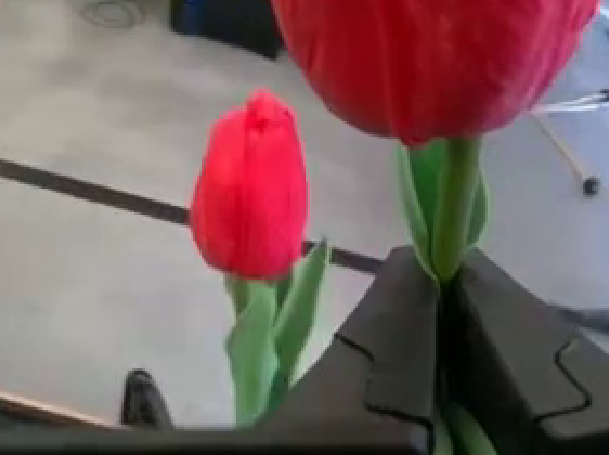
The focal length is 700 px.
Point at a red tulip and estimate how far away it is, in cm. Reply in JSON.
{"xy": [248, 217], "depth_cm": 18.3}
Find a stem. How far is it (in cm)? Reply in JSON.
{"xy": [458, 180], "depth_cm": 9.3}
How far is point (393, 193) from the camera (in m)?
2.32
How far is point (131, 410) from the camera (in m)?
0.47
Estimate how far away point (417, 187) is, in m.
0.10
